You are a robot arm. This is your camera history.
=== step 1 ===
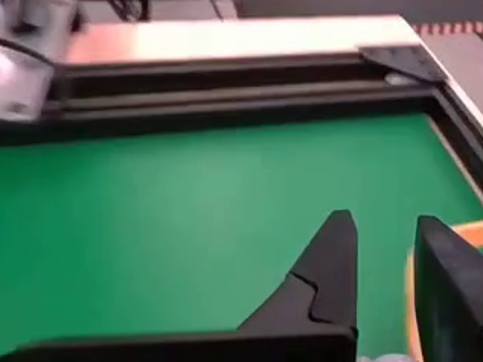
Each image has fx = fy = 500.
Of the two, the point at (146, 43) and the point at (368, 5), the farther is the point at (368, 5).
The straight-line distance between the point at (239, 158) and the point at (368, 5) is 242.3 cm.
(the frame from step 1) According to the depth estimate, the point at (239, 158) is 33.7 cm from the camera.
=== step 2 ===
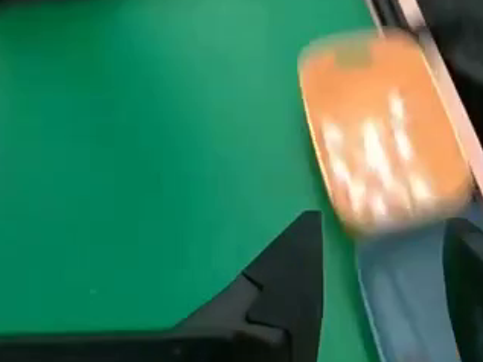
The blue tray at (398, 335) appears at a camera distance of 34.2 cm.
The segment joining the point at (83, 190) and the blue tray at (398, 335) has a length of 27.4 cm.
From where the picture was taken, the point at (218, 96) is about 45.9 cm away.
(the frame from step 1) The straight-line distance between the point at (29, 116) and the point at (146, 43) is 14.4 cm.
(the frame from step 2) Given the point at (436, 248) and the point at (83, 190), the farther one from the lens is the point at (83, 190).
